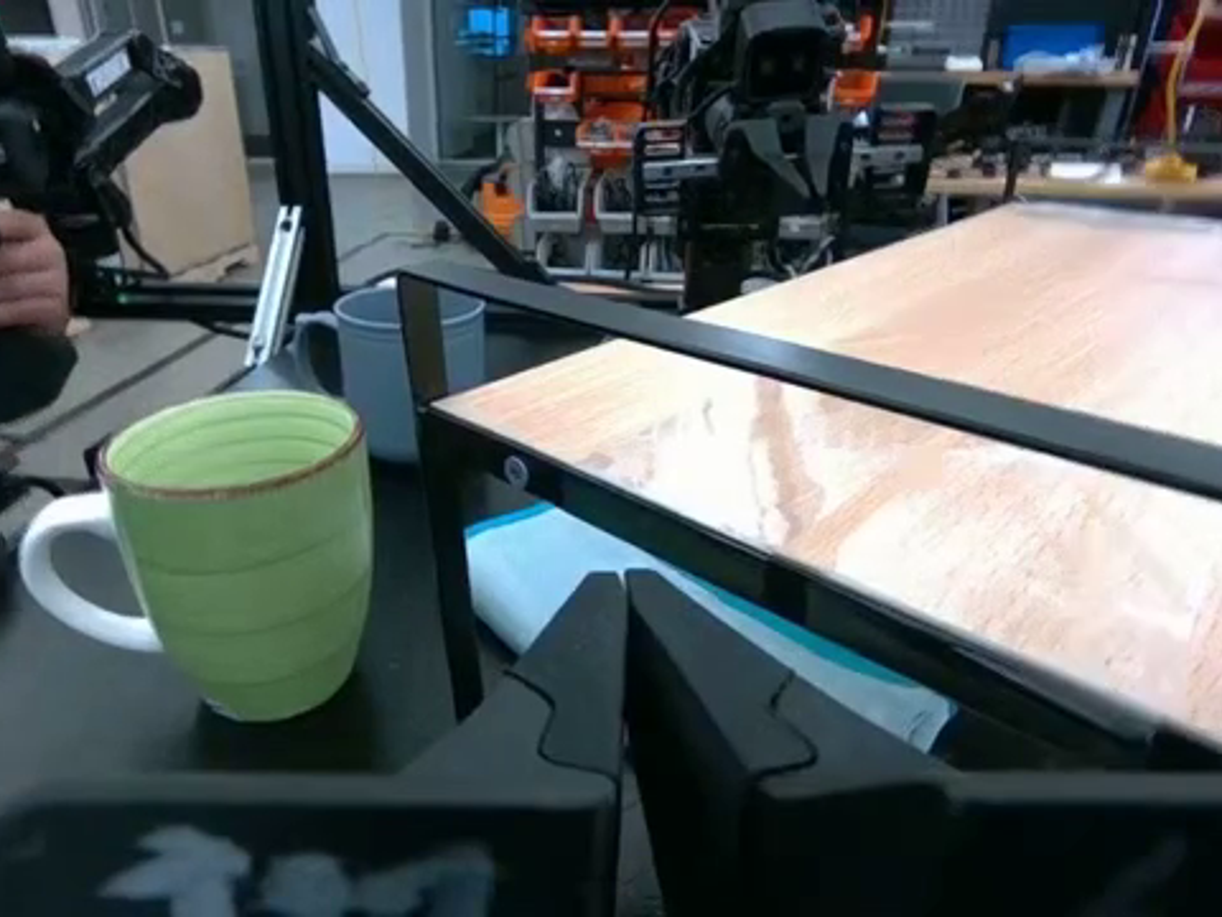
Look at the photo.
Which way should the green mug slide to reach the nearer side edge of the photo, right or left? left
Which direction, right or left, would a camera pan that heads away from the green mug? right
